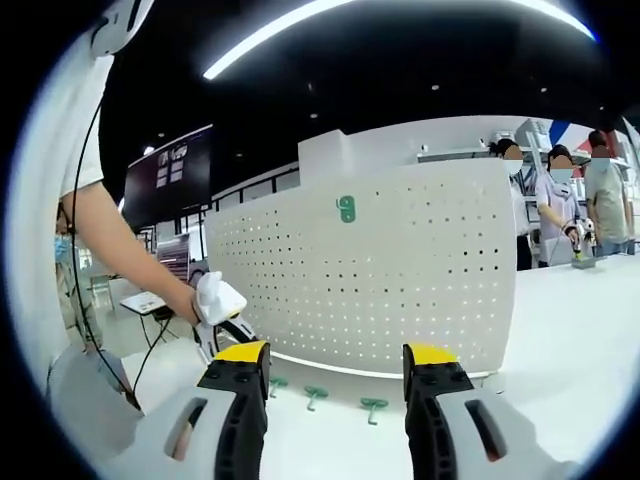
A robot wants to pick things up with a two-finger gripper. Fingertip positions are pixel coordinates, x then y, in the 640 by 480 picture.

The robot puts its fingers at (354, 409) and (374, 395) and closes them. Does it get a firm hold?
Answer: Yes

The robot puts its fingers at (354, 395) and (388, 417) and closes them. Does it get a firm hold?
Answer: Yes

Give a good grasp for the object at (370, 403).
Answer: [[357, 395], [388, 415]]

